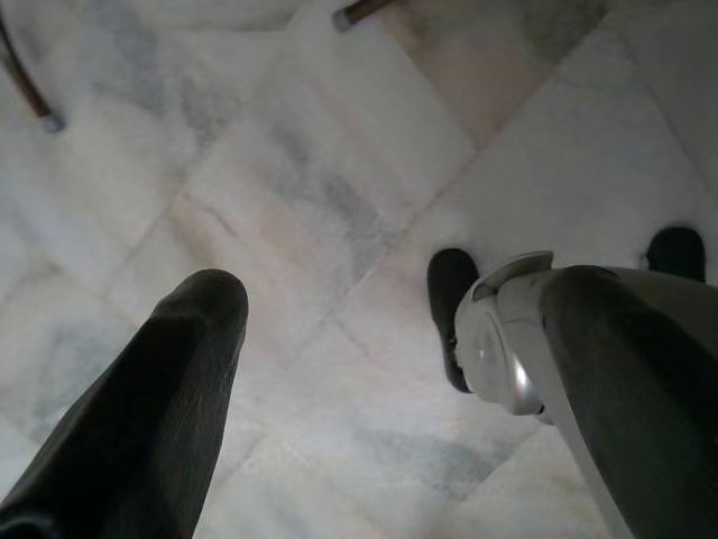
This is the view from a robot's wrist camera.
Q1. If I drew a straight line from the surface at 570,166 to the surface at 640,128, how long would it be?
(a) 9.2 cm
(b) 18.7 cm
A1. a

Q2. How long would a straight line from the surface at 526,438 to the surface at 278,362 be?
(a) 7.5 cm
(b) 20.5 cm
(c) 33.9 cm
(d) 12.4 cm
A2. c

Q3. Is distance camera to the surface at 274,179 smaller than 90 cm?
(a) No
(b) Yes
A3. b

